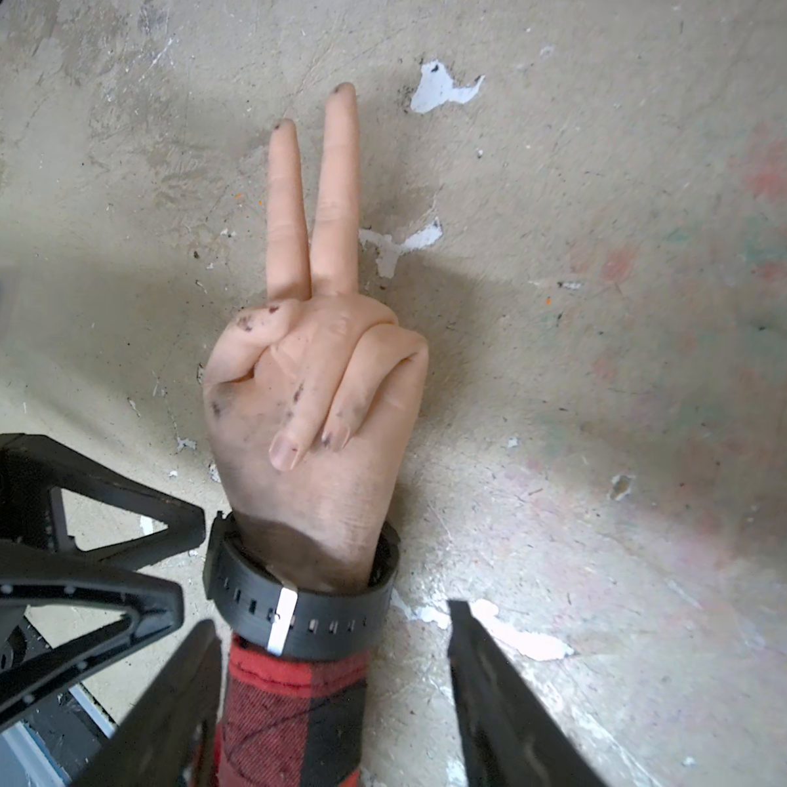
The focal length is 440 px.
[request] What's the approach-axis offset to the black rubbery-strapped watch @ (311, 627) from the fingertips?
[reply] 3.7 centimeters ahead.
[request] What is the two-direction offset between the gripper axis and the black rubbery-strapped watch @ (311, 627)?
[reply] It's 0.8 centimeters to the left and 4.3 centimeters down in the gripper's frame.
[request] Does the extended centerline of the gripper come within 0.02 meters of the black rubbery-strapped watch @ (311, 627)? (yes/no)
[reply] no
